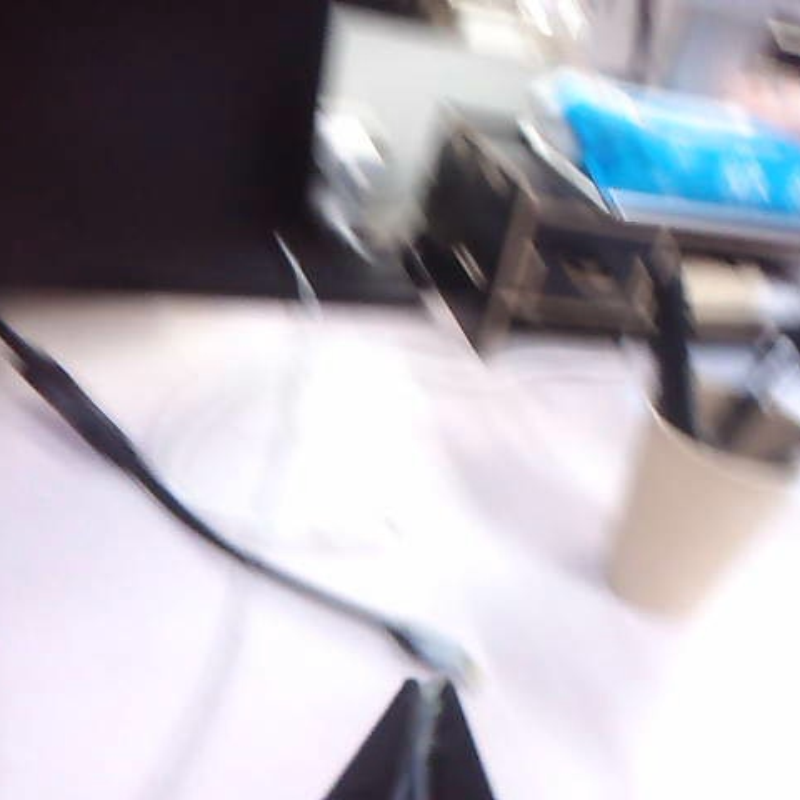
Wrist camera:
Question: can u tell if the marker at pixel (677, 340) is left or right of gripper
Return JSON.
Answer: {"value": "right"}

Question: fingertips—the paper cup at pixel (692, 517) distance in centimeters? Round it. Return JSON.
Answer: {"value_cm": 22}

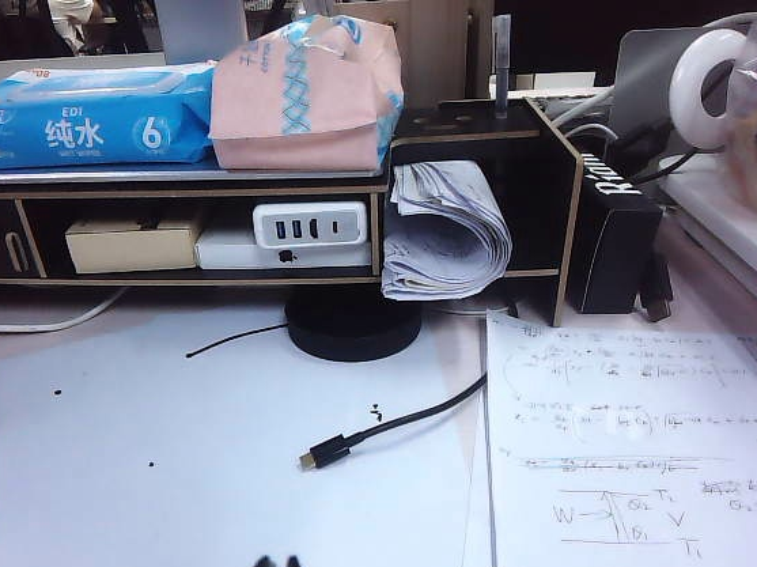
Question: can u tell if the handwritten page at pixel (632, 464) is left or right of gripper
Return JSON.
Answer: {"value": "right"}

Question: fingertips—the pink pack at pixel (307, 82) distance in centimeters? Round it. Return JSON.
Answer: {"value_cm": 35}

